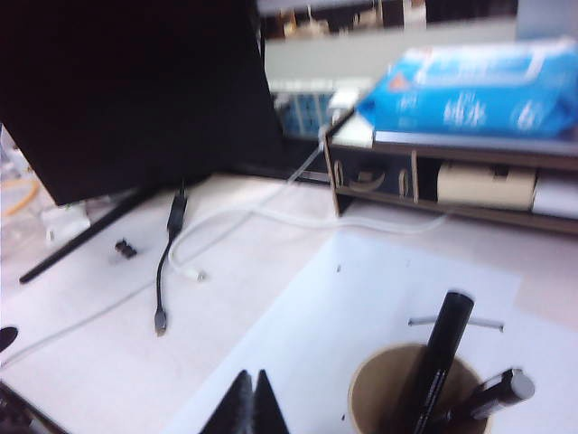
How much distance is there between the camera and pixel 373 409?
0.260 m

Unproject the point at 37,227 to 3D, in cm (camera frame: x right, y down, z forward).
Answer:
(-43.3, 2.0, 69.6)

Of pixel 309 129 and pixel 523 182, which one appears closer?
pixel 523 182

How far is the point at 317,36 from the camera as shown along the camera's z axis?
67.2 centimetres

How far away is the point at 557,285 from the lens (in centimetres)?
38.2

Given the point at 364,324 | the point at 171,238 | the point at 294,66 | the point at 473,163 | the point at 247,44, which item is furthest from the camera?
the point at 294,66

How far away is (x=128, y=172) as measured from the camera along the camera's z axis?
61.3 centimetres

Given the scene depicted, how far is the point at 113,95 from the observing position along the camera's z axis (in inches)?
21.45

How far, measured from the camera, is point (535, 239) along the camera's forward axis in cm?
43.6

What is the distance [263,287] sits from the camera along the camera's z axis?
463 mm

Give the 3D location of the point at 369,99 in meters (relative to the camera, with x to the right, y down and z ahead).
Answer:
(0.081, -0.124, 0.438)

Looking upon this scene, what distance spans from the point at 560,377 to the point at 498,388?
171mm

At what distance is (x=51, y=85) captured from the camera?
0.531 m

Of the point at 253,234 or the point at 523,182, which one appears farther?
the point at 253,234

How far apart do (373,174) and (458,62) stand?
145 mm

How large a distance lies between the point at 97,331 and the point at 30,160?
0.290m

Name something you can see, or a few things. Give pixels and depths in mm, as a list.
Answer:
- cup [377,387]: 259 mm

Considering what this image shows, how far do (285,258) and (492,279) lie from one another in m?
0.225
